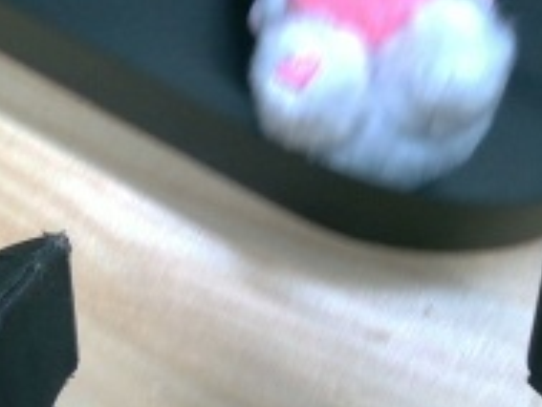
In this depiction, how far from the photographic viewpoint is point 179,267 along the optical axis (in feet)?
0.487

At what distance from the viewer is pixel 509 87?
177 mm

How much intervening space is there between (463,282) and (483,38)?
0.203 feet

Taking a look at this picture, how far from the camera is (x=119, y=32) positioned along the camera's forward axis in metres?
0.175

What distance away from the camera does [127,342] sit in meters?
0.140

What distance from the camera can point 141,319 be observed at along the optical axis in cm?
14.2

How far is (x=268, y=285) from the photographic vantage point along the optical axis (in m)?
0.148

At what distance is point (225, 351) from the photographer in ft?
0.461

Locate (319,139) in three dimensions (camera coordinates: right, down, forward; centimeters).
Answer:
(1.0, -1.3, 12.5)

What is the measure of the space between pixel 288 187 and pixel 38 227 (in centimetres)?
6.2

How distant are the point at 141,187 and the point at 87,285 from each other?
0.028 meters

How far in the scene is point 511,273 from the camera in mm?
154

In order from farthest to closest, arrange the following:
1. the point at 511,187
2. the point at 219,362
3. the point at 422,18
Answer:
1. the point at 511,187
2. the point at 219,362
3. the point at 422,18

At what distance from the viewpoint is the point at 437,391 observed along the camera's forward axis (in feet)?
0.460

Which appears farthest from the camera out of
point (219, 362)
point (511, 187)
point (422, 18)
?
point (511, 187)

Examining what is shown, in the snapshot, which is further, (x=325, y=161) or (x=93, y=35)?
(x=93, y=35)

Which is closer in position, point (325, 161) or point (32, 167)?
point (325, 161)

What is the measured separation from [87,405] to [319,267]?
62 millimetres

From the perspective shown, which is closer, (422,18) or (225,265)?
(422,18)

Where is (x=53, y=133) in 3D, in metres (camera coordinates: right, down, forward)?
(-0.057, -0.018, 0.162)

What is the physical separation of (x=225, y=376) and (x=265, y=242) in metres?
0.034

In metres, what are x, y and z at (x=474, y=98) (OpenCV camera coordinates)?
(0.038, -0.019, 0.118)

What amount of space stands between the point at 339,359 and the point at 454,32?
74mm
